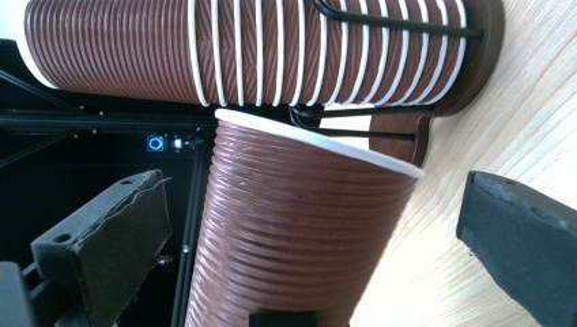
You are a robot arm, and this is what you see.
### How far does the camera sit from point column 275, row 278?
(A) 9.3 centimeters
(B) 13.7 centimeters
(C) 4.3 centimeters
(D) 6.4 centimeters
(A) 9.3 centimeters

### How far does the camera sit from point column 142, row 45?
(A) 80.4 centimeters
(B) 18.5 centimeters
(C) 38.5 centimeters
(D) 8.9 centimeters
(B) 18.5 centimeters

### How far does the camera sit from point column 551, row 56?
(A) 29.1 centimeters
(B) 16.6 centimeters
(B) 16.6 centimeters

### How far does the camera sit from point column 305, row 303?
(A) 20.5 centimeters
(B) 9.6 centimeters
(B) 9.6 centimeters

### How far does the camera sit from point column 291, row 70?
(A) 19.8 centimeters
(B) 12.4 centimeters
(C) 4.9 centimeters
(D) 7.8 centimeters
(A) 19.8 centimeters

